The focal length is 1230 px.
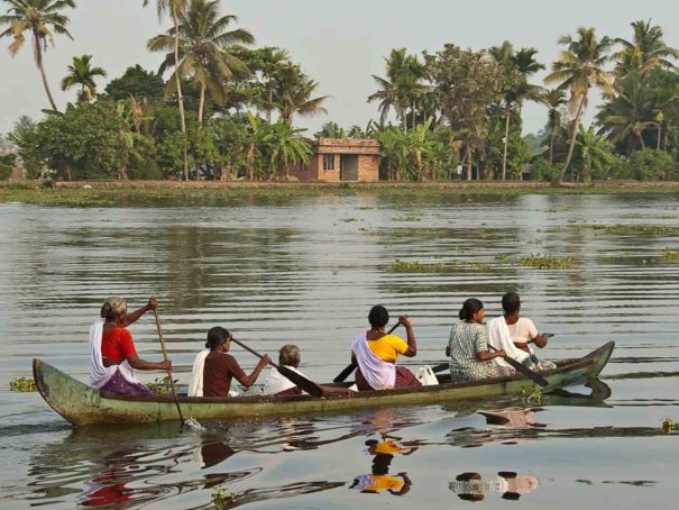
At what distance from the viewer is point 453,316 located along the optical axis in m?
22.0

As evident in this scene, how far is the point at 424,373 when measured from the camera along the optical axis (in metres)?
14.5

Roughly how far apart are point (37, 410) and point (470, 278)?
16113 millimetres

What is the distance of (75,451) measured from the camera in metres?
11.9

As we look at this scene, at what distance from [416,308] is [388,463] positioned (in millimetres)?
11393

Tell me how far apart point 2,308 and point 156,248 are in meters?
13.9

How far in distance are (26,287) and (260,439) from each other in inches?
609

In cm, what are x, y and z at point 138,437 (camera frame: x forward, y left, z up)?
(1253, 205, -186)

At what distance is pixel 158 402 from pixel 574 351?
25.7 feet

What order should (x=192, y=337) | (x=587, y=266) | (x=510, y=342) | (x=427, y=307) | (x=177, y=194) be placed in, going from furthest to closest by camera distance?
(x=177, y=194) → (x=587, y=266) → (x=427, y=307) → (x=192, y=337) → (x=510, y=342)

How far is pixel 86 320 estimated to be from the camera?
69.8 ft

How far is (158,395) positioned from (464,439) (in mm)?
3174

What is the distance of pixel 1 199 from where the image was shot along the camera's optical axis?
6832 cm

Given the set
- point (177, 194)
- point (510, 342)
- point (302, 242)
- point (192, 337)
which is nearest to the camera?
point (510, 342)

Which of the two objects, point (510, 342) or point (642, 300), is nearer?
point (510, 342)

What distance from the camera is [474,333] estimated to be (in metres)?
14.7

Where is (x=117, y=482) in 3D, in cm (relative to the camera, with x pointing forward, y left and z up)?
(1081, 196, -200)

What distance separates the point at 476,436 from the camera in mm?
12816

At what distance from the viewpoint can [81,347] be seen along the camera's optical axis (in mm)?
18331

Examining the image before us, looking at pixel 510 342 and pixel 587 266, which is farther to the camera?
pixel 587 266

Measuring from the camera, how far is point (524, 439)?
1266 cm

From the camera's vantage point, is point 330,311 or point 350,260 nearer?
point 330,311

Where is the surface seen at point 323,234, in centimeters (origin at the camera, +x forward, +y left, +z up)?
(4409, 56, 74)
